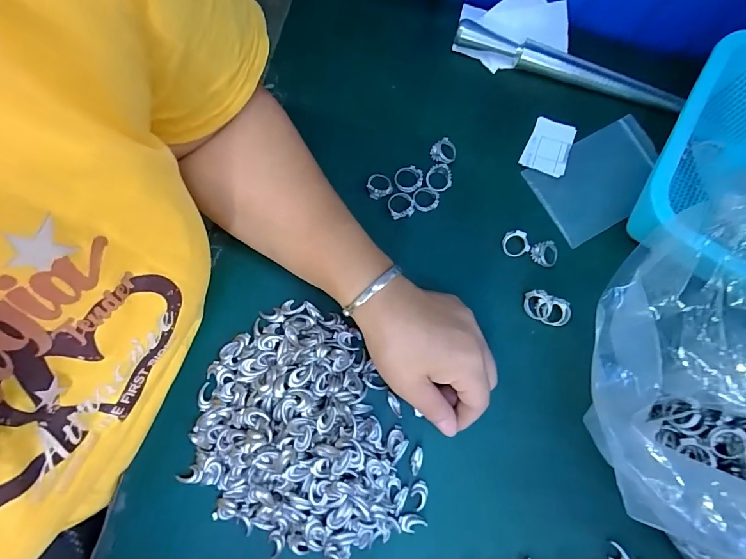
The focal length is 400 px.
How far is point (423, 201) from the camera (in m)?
0.331
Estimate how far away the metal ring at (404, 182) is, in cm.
33.8
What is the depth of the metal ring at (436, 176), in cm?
33.9
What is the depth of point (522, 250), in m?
0.328
